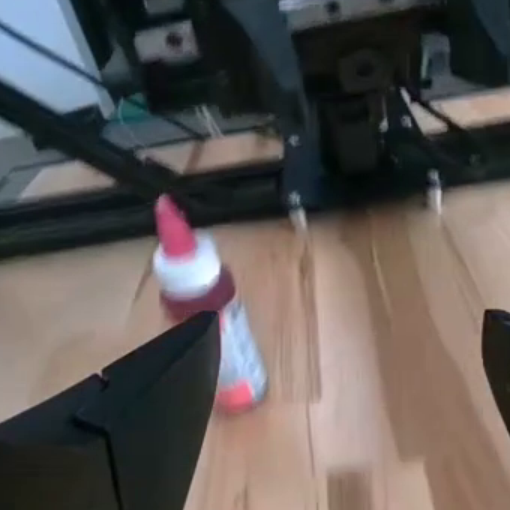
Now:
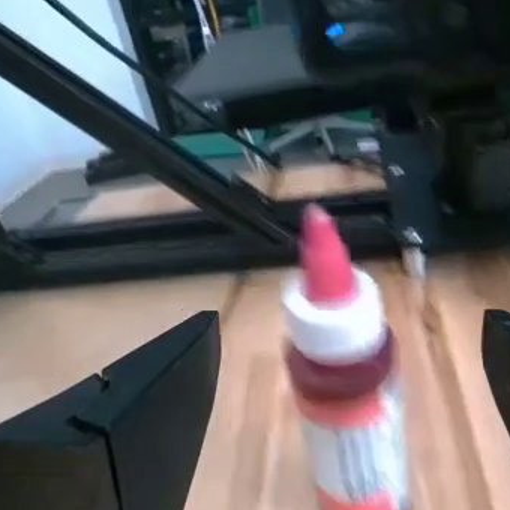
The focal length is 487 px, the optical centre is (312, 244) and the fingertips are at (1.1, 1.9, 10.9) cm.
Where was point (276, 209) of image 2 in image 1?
[186, 182]
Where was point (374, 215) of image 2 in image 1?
[268, 181]
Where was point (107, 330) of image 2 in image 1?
[51, 293]
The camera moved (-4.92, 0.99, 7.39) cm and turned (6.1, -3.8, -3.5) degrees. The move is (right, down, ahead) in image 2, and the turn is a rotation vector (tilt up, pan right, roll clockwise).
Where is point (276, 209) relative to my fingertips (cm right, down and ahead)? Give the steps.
In image 1: (186, 182)
Lens distortion: small
Without the rotation = (186, 182) rotated by (-6.1, 3.8, 3.5) degrees = (223, 228)
Shift in x = 223 − 276 = -53 px
Pixels from centre = 223 − 312 = -89 px
Depth = (focal length × move right − pixels from centre × move ahead) ÷ shift = (487 × (-4.92) − (-89) × 7.39) ÷ (-53) = (-2396.04 − (-657.71)) ÷ (-53) = -1738.33 ÷ (-53) = 32.8 cm
Right of the camera = (x − centre x) × depth ÷ focal length = (276 − 312) × 32.8 ÷ 487 = -2.4 cm
Down from the camera = (y − centre y) × depth ÷ focal length = (209 − 244) × 32.8 ÷ 487 = -2.4 cm
From the fingertips = (right, down, depth) − fingertips = (-2.4, -2.4, 32.8) − (1.1, 1.9, 10.9) = (-3.5, -4.3, 21.9) cm
Would closing now pinch that exact spot? no
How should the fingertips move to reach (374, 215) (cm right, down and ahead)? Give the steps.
In image 1: (268, 181)
Lens distortion: small
Without the rotation = (268, 181) rotated by (-6.1, 3.8, 3.5) degrees = (303, 232)
Shift in x = 303 − 374 = -71 px
Pixels from centre = 303 − 312 = -9 px
Depth = (focal length × move right − pixels from centre × move ahead) ÷ shift = (487 × (-4.92) − (-9) × 7.39) ÷ (-71) = (-2396.04 − (-66.51)) ÷ (-71) = -2329.53 ÷ (-71) = 32.8 cm
Right of the camera = (x − centre x) × depth ÷ focal length = (374 − 312) × 32.8 ÷ 487 = 4.2 cm
Down from the camera = (y − centre y) × depth ÷ focal length = (215 − 244) × 32.8 ÷ 487 = -2.0 cm
From the fingertips = (right, down, depth) − fingertips = (4.2, -2.0, 32.8) − (1.1, 1.9, 10.9) = (3.1, -3.9, 21.9) cm
Would closing now pinch that exact spot? no
